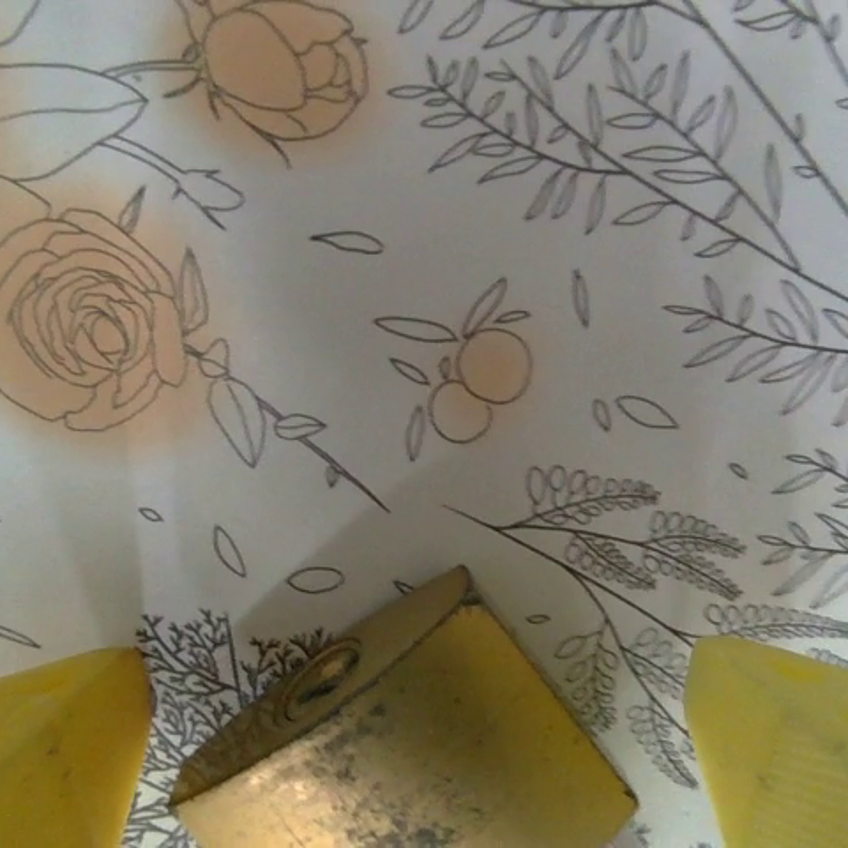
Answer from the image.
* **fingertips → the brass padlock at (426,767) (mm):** 15
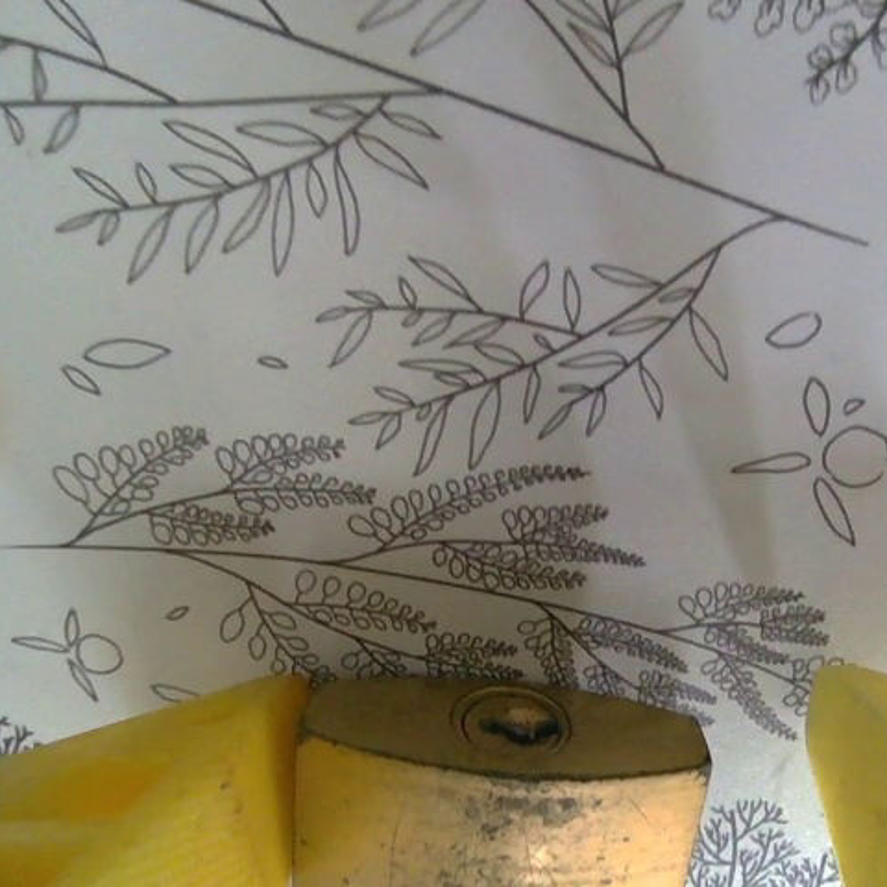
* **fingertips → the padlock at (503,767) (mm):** 19
